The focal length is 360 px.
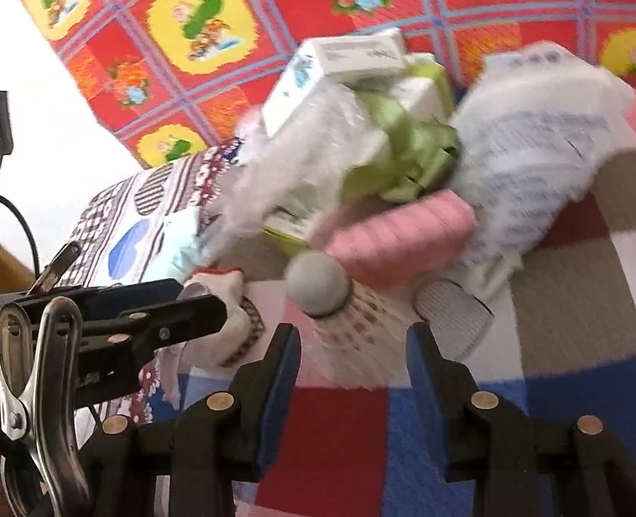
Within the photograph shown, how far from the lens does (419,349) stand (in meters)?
0.102

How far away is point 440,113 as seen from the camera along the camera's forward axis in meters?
0.258

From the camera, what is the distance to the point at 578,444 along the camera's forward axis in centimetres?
5.6

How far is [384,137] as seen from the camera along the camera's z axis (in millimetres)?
222

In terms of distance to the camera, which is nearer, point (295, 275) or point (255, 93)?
point (295, 275)

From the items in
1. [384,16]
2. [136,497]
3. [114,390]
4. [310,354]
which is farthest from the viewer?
[384,16]

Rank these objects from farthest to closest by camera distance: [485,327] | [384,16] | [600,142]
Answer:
[384,16] > [485,327] > [600,142]

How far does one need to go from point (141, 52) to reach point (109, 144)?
191 mm

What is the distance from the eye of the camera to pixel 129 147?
0.453m

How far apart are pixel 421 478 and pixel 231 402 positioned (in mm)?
125

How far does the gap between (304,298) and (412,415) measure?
0.088 m

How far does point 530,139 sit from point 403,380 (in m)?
0.145

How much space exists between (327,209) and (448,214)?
0.225ft

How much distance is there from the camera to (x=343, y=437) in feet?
0.596

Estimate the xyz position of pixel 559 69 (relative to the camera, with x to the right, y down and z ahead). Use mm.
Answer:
(131, -104, 146)

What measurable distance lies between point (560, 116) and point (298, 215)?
0.516 feet

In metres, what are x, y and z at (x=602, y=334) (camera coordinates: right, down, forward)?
(0.150, 0.043, 0.146)

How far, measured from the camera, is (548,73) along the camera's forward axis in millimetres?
151

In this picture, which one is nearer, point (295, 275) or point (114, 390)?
point (114, 390)

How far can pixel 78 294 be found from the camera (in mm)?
166

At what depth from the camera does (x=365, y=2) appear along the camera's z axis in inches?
10.12

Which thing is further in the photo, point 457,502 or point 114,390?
point 457,502

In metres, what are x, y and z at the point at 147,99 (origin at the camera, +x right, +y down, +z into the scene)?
(-0.215, -0.190, 0.379)
